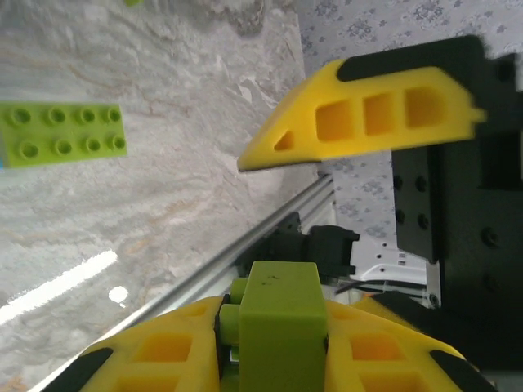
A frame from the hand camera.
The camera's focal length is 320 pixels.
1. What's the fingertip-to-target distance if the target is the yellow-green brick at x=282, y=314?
About 1.0 inches
